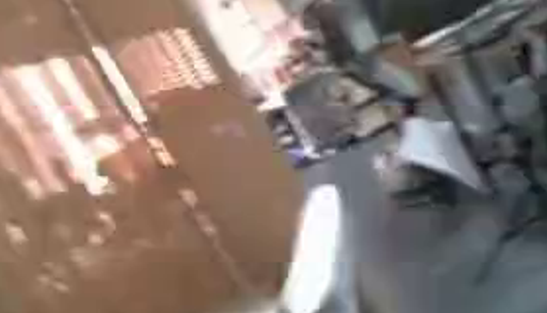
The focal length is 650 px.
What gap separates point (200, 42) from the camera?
101.6 centimetres

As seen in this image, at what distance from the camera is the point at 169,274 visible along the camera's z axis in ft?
4.33

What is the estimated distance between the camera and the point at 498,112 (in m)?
2.44

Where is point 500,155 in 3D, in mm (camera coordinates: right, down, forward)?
(1238, -3, 3537)

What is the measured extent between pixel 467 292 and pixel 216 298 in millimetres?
1528

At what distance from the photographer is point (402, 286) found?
9.579ft

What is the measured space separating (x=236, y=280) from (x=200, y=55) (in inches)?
18.84

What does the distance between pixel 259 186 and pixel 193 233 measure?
25.2cm

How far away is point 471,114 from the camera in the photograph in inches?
146.64

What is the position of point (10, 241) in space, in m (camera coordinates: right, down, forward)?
(-0.548, 0.178, 1.336)

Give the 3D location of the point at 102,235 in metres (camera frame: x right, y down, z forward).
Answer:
(-0.352, 0.165, 1.328)

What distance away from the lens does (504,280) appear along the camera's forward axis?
2.45 m

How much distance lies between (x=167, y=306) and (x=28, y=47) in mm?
595

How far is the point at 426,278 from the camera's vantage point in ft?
9.38

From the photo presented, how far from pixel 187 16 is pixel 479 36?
6.650 ft

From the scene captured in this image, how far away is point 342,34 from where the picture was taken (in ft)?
10.51

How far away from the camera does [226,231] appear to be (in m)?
1.29
